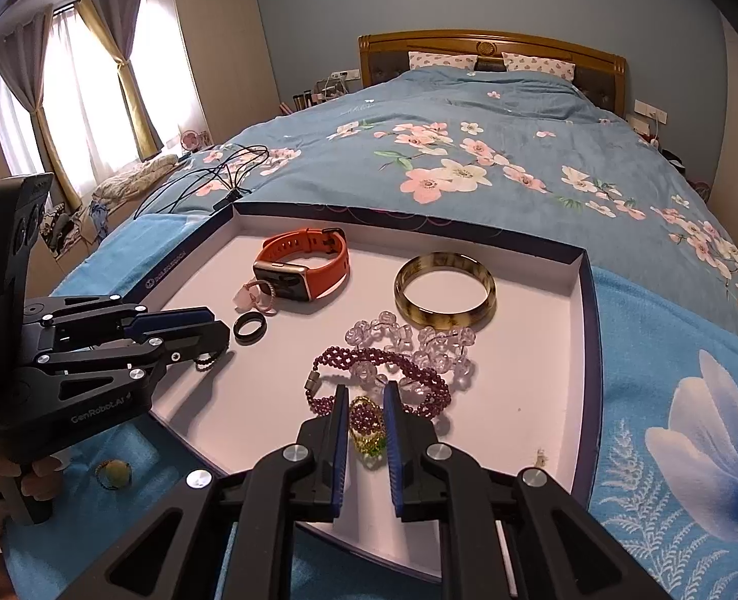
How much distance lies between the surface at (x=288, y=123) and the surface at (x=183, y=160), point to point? 55 inches
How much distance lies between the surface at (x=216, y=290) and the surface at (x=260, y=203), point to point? 4 inches
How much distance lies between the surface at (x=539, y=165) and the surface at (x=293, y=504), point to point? 29 inches
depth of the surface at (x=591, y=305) 5 inches
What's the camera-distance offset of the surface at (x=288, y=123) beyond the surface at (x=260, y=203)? 32 inches
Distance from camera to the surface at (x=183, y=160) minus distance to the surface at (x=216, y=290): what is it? 65 inches
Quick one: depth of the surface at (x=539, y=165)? 23 inches
